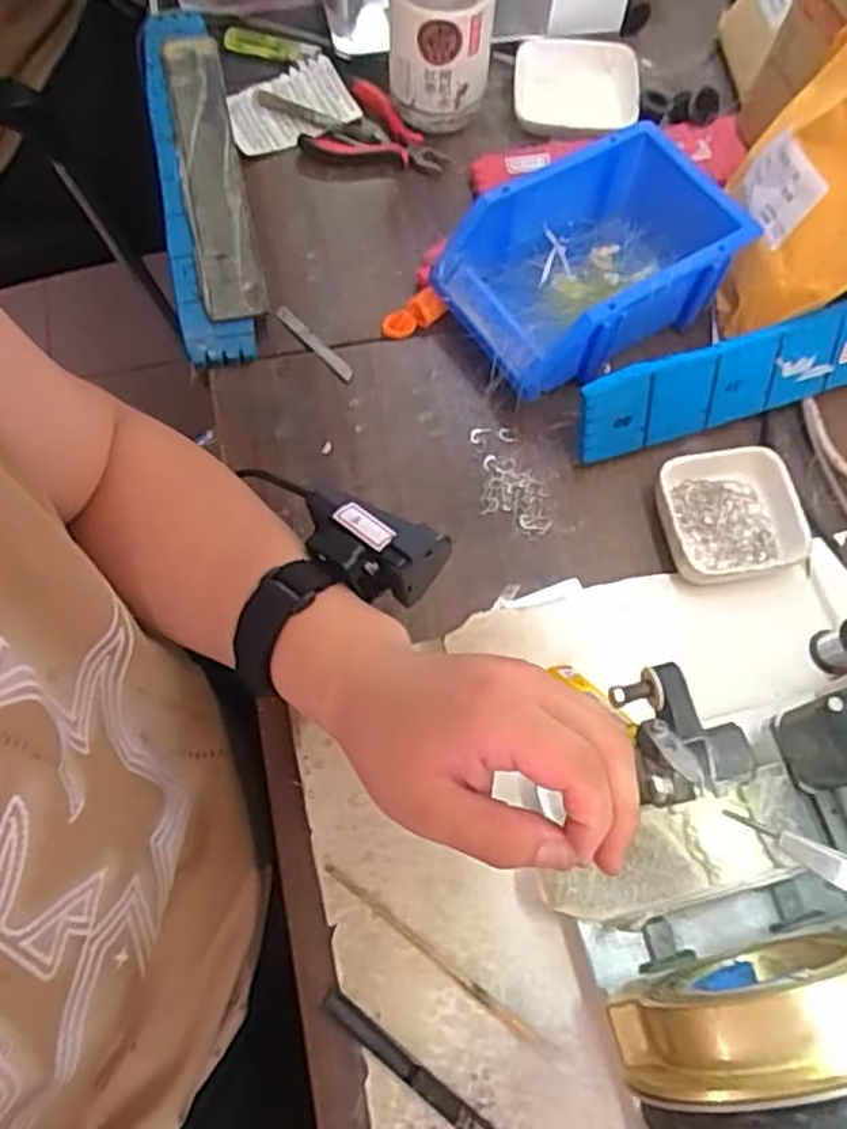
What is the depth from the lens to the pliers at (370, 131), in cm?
64.7
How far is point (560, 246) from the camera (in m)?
0.524
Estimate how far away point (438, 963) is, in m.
0.431
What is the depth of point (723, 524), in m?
0.511
